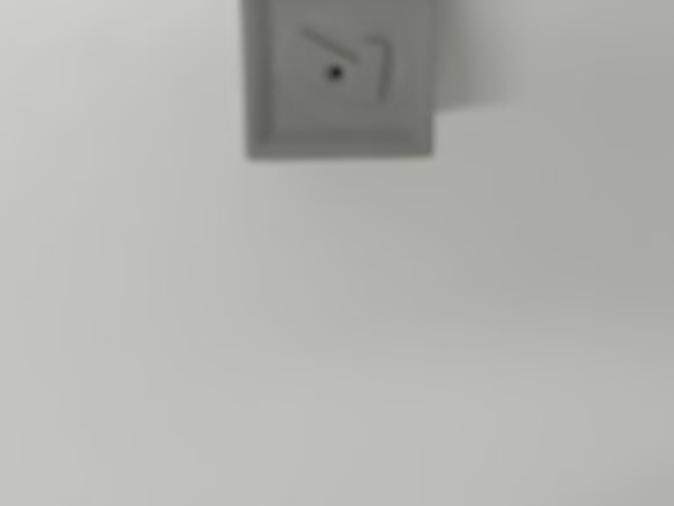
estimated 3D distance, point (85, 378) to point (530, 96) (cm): 18.1
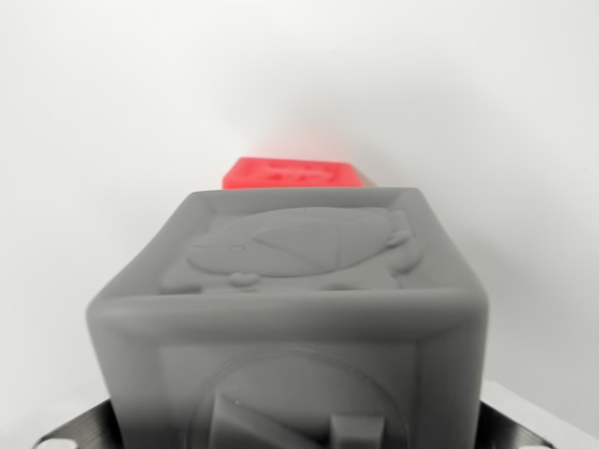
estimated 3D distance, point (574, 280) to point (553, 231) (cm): 2.9
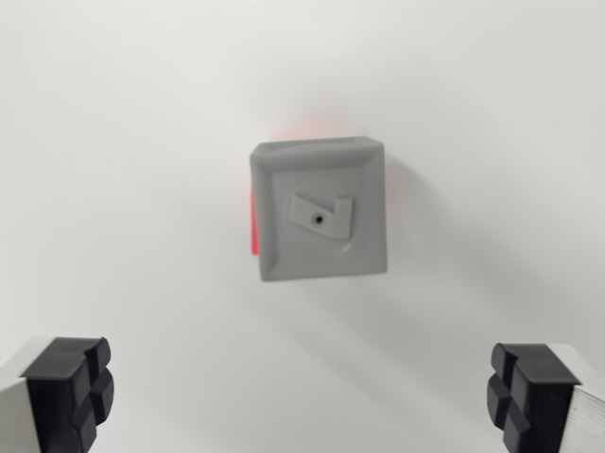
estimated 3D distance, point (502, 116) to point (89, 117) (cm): 24.3
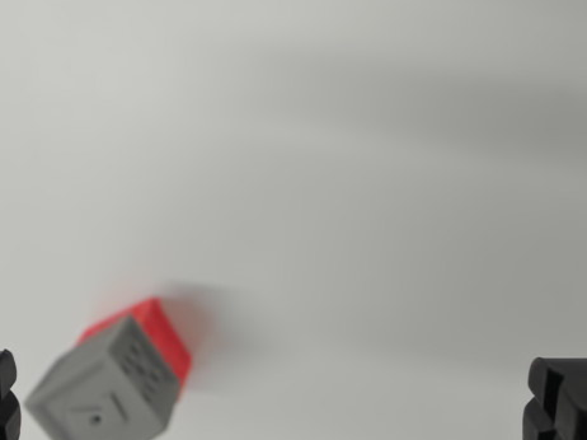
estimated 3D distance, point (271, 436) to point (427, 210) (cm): 19.2
